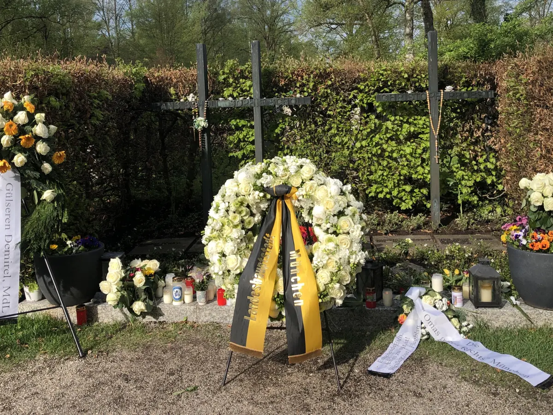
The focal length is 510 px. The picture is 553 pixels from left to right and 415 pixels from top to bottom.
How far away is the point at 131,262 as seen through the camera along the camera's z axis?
4000 mm

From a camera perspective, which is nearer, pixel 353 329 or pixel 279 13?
pixel 353 329

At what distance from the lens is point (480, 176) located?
6171 millimetres

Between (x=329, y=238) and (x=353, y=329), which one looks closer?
(x=329, y=238)

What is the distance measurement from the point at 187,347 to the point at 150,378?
417mm

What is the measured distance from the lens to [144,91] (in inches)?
245

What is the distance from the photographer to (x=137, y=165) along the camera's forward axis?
645 centimetres

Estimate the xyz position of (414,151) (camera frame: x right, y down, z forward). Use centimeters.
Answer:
(163, -67, 613)

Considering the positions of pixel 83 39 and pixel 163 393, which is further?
pixel 83 39

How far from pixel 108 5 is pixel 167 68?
22358 millimetres

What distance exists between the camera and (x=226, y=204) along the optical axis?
298 centimetres

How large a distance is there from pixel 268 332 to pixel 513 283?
1.76m

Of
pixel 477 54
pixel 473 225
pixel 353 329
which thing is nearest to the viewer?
pixel 353 329

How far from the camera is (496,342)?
3.24 meters

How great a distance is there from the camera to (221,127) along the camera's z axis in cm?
647

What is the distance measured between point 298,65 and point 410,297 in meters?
3.51

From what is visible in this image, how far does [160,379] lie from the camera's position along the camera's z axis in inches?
117

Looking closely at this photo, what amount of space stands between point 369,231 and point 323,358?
114 inches

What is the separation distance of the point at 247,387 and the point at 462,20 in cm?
2251

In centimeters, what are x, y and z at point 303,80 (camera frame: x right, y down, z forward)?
(31, -150, 602)

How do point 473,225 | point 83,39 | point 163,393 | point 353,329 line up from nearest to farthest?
point 163,393 → point 353,329 → point 473,225 → point 83,39

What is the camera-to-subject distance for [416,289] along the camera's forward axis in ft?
11.6

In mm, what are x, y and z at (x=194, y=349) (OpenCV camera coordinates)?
(-538, 934, 3336)
